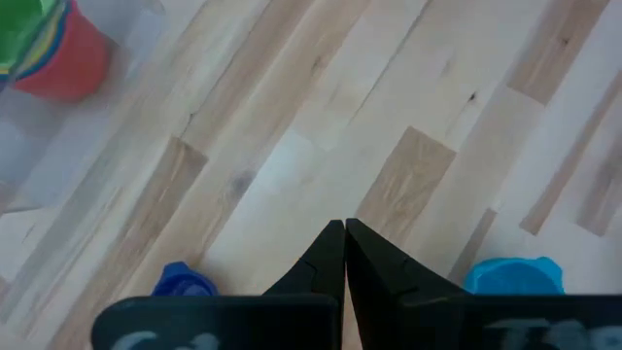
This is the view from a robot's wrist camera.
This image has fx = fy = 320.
### What is the Euclidean distance between the blue cup at (182, 282) and the surface at (137, 289) in mm? Number only.
49

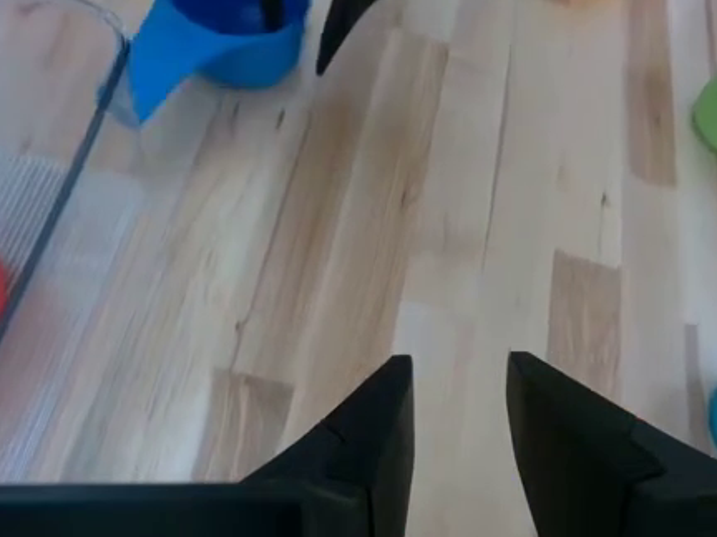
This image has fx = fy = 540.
### What is the Euclidean distance between the surface at (110, 272) and the table at (458, 393) in mm? Number only.
191

